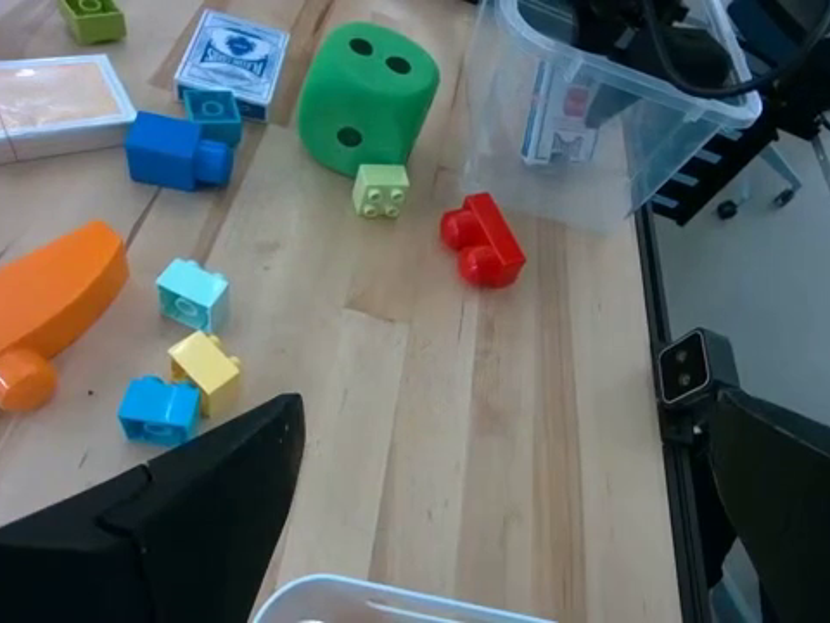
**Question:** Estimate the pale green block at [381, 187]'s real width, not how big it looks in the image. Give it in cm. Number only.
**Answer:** 3.7

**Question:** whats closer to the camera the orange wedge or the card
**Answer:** orange wedge

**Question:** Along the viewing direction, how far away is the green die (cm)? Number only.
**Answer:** 35.9

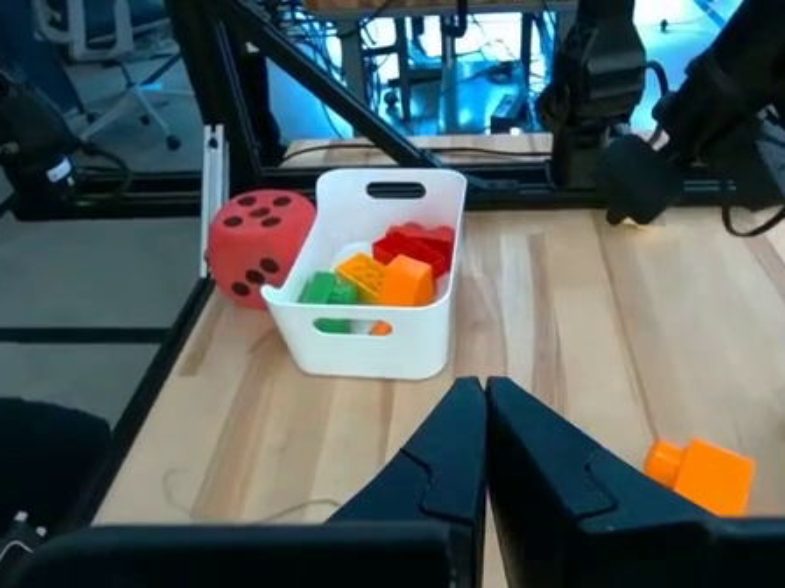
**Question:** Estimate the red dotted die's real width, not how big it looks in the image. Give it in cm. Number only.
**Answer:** 7.8

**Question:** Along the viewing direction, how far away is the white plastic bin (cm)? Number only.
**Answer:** 42.1

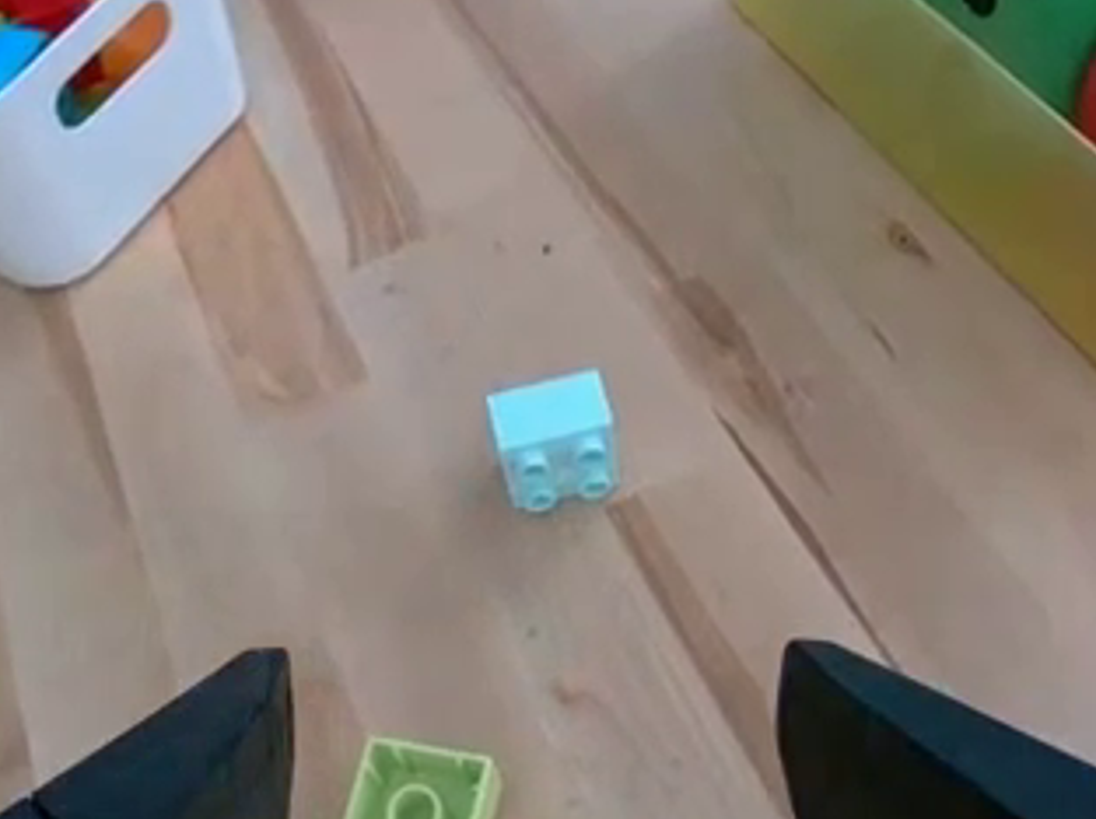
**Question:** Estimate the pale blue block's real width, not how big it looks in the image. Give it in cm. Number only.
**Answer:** 3.2

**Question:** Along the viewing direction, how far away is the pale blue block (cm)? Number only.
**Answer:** 31.0

